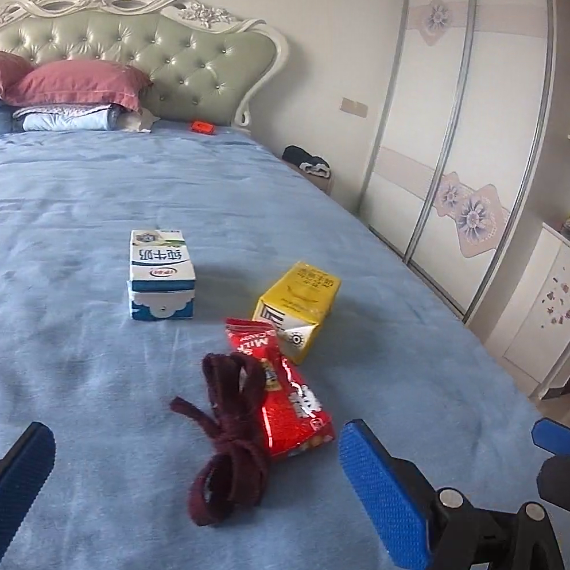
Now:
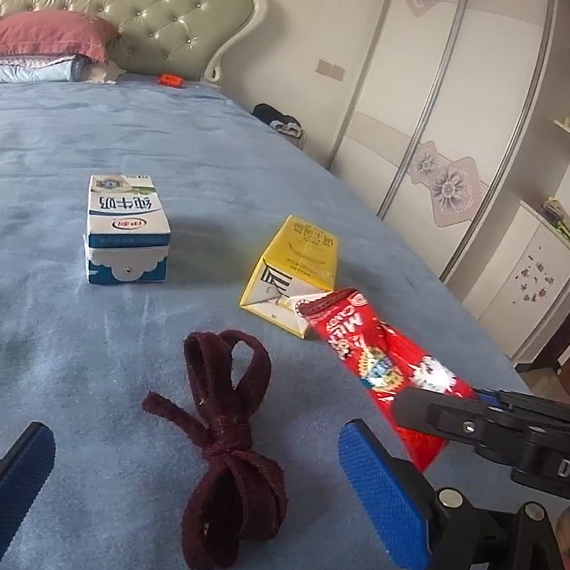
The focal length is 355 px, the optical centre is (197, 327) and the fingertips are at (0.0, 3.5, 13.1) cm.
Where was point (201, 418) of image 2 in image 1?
[215, 417]
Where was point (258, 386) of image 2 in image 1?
[255, 393]
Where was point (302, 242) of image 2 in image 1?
[302, 284]
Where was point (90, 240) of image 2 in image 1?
[133, 285]
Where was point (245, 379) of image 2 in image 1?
[245, 388]
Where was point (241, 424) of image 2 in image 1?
[242, 421]
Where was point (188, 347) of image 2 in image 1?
[204, 364]
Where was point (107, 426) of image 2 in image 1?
[143, 422]
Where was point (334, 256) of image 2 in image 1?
[330, 295]
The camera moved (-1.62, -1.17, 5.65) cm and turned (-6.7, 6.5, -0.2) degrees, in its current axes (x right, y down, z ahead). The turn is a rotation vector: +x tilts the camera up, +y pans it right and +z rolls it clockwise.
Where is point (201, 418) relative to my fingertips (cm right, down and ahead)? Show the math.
Same point in image 1: (215, 417)
Lens distortion: small
Without the rotation = (215, 417) rotated by (6.7, -6.5, 0.2) degrees = (174, 374)
Shift in y = 374 - 418 = -44 px
Pixels from centre = 374 - 327 = 47 px
Depth = (focal length * move down - pixels from centre * move ahead) / shift = (355 * (-1.17) - 47 * 5.65) / (-44) = (-415.35 - 265.55) / (-44) = -680.9 / (-44) = 15.5 cm
Right of the camera = (x - centre x) * depth / focal length = (201 - 197) * 15.5 / 355 = 0.2 cm
Down from the camera = (y - centre y) * depth / focal length = (418 - 327) * 15.5 / 355 = 4.0 cm
From the fingertips = (right, down, depth) - fingertips = (0.2, 4.0, 15.5) - (0.0, 3.5, 13.1) = (0.2, 0.5, 2.4) cm
Would closing now pinch that exact spot? no
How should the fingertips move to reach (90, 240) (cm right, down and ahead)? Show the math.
Same point in image 1: (133, 285)
Lens distortion: small
Without the rotation = (133, 285) rotated by (6.7, -6.5, 0.2) degrees = (89, 240)
Shift in x = 89 - 90 = -1 px, too small to triangulate
Depth by eye ≈ 19.8 cm
Right of the camera ≈ -6.3 cm
Down from the camera ≈ -5.1 cm
From the fingertips = (right, down, depth) - fingertips = (-6.3, -5.1, 19.8) - (0.0, 3.5, 13.1) = (-6.3, -8.6, 6.7) cm
Would closing now pinch that exact spot? no
